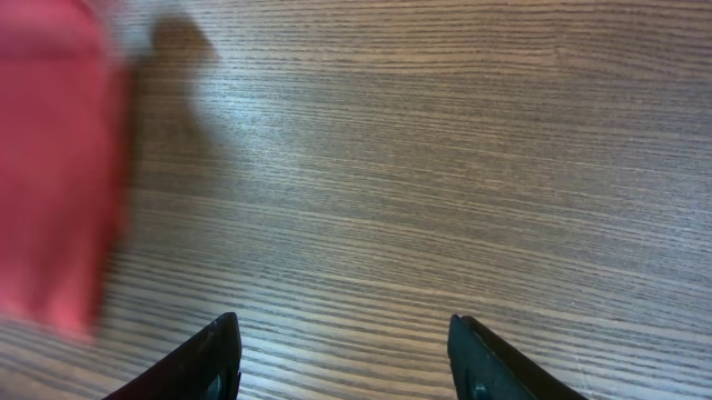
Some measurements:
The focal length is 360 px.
> How far should I advance the hand so its fingertips are level with the red fabric near (60, 81)?
A. 6.2 cm B. 11.0 cm C. 3.5 cm D. 19.4 cm
D.
> how much sideways and how much vertical for the gripper to target the red fabric near (60, 81)
A. 21.1 cm to the left and 4.1 cm down B. 21.1 cm to the right and 4.1 cm up C. 21.1 cm to the left and 4.1 cm up D. 21.1 cm to the right and 4.1 cm down
C.
